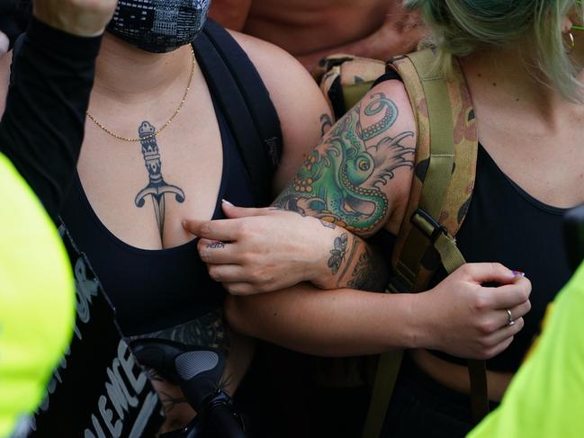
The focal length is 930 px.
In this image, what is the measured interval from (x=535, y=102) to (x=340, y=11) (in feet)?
3.12

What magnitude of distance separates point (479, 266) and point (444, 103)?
0.37 metres

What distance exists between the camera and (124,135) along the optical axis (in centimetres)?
215

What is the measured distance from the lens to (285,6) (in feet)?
9.45

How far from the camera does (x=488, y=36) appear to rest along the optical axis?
6.80 feet

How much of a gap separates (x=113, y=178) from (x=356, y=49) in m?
1.11

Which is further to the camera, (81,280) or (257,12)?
(257,12)

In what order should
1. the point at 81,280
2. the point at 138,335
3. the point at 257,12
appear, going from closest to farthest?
the point at 81,280 < the point at 138,335 < the point at 257,12

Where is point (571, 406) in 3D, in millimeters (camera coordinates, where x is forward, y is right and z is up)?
(1062, 319, -214)

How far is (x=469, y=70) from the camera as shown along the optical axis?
2164 mm

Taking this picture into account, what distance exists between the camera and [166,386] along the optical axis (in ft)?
7.03

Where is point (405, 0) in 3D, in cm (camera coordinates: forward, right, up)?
(222, 27, 52)

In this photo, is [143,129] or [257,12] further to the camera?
[257,12]

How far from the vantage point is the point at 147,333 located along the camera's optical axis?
2.14 meters

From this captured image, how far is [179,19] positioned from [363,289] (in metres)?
0.74

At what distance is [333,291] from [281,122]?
448 mm

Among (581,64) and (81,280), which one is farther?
(581,64)

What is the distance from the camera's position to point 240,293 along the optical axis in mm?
2082

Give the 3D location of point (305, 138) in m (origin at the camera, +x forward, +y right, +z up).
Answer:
(2.32, 0.03, 0.20)

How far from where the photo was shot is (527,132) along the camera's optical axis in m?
2.15

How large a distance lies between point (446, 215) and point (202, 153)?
0.60 metres

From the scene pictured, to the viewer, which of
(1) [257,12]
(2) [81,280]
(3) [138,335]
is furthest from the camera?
(1) [257,12]

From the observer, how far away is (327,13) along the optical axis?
291 centimetres
